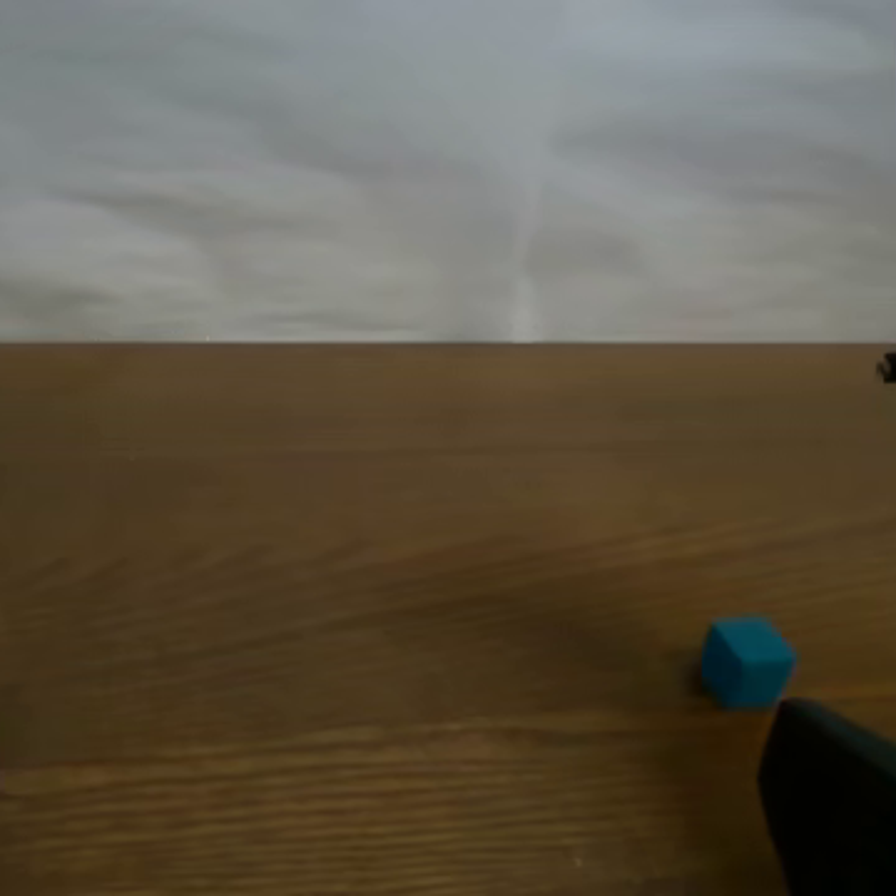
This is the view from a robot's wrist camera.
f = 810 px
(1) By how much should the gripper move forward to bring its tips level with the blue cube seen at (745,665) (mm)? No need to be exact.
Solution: approx. 197 mm
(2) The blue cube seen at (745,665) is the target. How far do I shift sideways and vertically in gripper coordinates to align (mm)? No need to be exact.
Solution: right by 145 mm, then down by 154 mm
